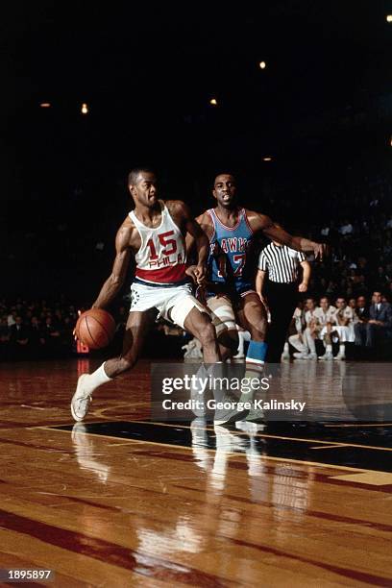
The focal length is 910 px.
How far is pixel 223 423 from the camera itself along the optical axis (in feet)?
22.1

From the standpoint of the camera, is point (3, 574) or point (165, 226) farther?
point (165, 226)

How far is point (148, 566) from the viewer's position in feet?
8.92

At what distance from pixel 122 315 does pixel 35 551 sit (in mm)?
18995

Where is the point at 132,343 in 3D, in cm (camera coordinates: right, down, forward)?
(-48, 37, 689)

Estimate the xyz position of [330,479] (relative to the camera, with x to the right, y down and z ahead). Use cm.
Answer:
(63, 87, 426)

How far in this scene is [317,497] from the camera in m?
3.84

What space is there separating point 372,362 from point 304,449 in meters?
12.8

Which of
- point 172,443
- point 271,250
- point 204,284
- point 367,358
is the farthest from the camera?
point 367,358

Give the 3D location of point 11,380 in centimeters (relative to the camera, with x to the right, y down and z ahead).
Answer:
(-253, 119, 1250)

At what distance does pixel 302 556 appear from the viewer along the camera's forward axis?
2.82 m

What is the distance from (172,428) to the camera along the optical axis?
21.7ft

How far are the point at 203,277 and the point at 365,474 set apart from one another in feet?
8.83

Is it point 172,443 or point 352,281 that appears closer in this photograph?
point 172,443

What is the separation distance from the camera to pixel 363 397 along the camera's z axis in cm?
938

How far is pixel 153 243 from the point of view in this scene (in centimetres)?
696

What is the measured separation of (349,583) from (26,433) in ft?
13.5

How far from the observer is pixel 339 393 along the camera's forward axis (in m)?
9.88

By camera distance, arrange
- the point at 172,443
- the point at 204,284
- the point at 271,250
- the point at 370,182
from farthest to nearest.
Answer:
the point at 370,182
the point at 271,250
the point at 204,284
the point at 172,443

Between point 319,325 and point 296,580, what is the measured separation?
1661 cm

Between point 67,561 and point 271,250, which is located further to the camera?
point 271,250

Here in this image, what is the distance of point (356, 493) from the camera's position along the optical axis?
12.8ft

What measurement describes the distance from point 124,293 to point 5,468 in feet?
64.2
